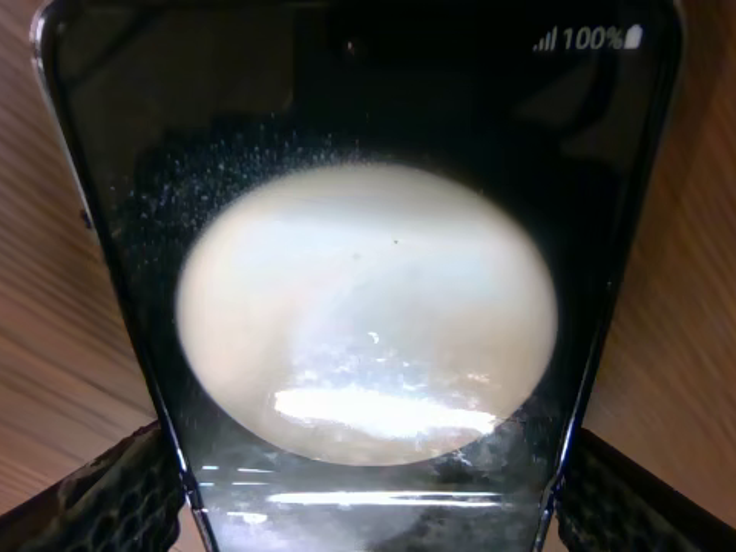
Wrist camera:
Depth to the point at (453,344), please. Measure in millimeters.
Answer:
The point at (453,344) sits about 75mm away.
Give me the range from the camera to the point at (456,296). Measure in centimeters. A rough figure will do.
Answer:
The camera is 7cm from the point at (456,296).
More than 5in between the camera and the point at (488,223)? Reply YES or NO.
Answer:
NO.
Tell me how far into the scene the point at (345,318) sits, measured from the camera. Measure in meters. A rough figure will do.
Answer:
The camera is 0.07m from the point at (345,318).
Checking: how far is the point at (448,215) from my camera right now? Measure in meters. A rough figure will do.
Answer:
It's 0.07m away.
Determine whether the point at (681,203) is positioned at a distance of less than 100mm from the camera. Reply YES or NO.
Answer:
YES.
